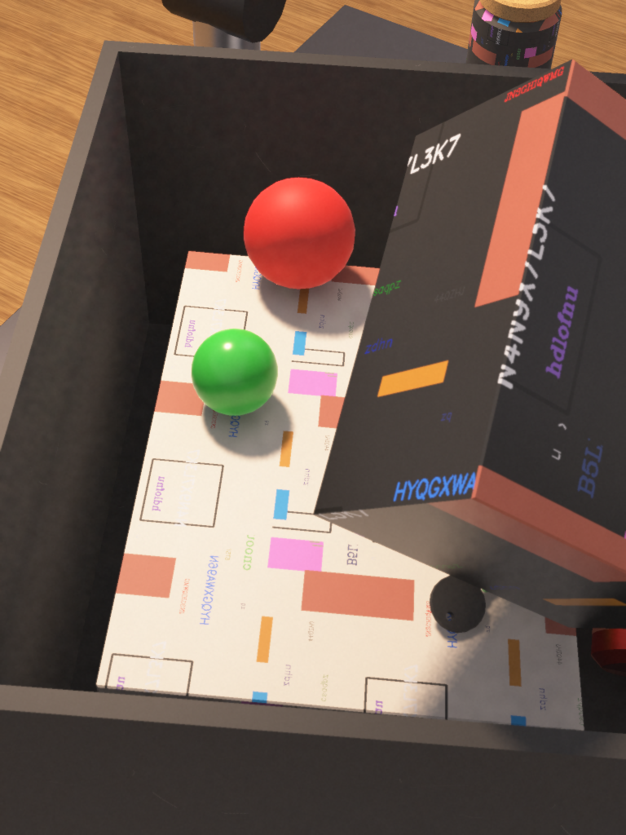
[request] depth check: the point at (150, 395) beyond the key at (457, 604)?
[reply] yes
[request] Estimate the distance that separates the key at (457, 604) and the point at (11, 141).
[reply] Around 156.6 cm, point to point.
[request] The point at (11, 141) vs the ball at (234, 372), which is nearer the lens?
[reply] It's the ball at (234, 372).
[request] Which of the point at (430, 436) and the point at (32, 810) is the camera farther from?
[reply] My answer is the point at (32, 810).
[request] The point at (561, 109) is it farther from camera than the point at (297, 523)?
[reply] no
[request] How much distance separates the camera from the point at (317, 623)?
[reply] Close to 53.8 cm.
[request] Work out how far the point at (561, 109) is from the ball at (234, 372).
[reply] The distance is about 20.9 cm.
